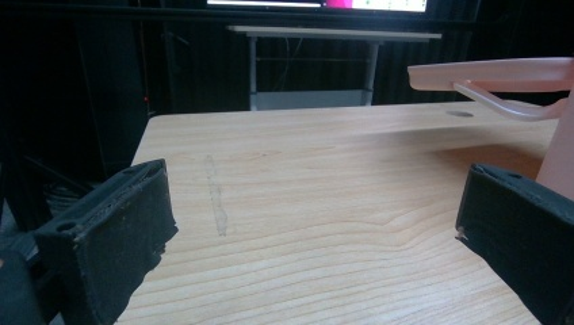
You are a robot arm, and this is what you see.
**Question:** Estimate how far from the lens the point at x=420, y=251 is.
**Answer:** about 20.3 centimetres

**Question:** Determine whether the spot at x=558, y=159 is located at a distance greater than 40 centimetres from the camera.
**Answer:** no

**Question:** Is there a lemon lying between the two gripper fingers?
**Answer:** No, there isn't.

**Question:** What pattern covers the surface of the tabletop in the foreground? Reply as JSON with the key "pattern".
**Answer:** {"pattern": "wood grain"}

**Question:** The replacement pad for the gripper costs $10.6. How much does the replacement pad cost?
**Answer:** $10.6

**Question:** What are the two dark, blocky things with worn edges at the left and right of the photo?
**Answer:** Gripper fingers

